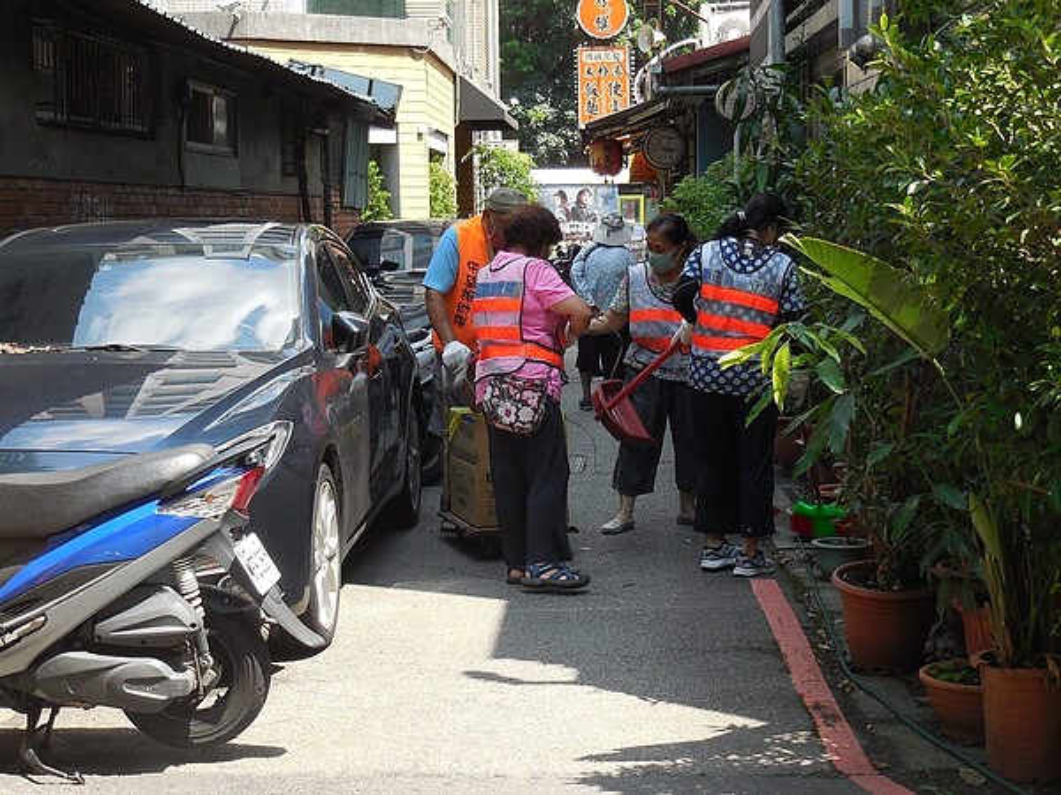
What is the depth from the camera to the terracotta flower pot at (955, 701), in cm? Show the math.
Opposite edges: (944, 660), (970, 744)
Actual span parallel to the image plane ≈ 30.4 cm
Span in the image = √((970 - 944)² + (744 - 660)²) = 88 px
Focal length ≈ 1590 px
Depth = focal length × actual span / span in the image = 1590 × 30.4 / 88 = 549.3 cm
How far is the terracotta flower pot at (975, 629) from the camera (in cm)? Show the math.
Opposite edges: (960, 606), (971, 658)
Actual span parallel to the image plane ≈ 18.8 cm
Span in the image = √((971 - 960)² + (658 - 606)²) = 53 px
Depth = focal length × actual span / span in the image = 1590 × 18.8 / 53 = 564.0 cm
